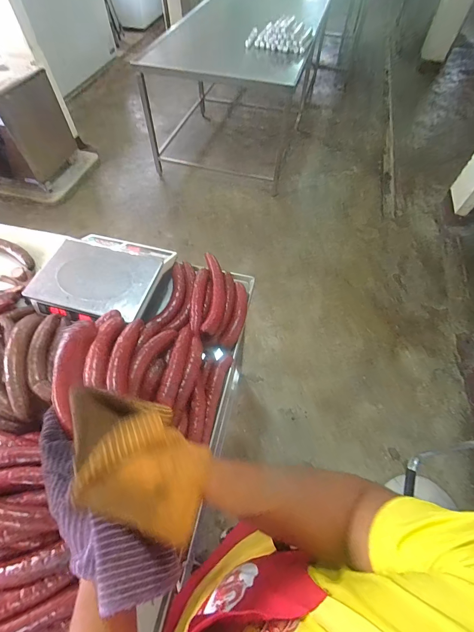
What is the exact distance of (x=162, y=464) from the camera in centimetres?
35.7

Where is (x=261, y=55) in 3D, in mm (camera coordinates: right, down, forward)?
(167, -1798, 2048)

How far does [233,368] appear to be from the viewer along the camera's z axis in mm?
1473

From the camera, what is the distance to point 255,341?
70.24 inches

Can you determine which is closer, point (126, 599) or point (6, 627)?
point (126, 599)

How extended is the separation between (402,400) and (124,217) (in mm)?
2249

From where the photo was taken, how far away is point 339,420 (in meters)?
1.56

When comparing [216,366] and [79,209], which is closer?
[216,366]

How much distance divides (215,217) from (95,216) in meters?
0.90

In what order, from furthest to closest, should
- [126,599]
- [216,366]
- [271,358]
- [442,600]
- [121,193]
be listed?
1. [121,193]
2. [271,358]
3. [216,366]
4. [126,599]
5. [442,600]

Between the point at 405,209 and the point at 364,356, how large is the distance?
1.40 metres

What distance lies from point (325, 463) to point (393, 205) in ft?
6.80

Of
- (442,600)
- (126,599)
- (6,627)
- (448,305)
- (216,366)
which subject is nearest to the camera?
(442,600)

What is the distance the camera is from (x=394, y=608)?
22.9 centimetres

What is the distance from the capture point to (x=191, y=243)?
7.021ft

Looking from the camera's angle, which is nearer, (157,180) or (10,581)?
(10,581)

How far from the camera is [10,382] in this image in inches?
24.07

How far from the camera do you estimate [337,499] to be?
1.283ft

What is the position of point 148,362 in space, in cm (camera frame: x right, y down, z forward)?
(-19.8, 10.5, 66.7)

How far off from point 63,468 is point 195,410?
0.36 metres

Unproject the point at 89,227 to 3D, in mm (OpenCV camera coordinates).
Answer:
(-1092, -659, 2206)

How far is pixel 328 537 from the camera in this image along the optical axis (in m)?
0.37

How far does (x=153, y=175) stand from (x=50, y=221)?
3.072ft
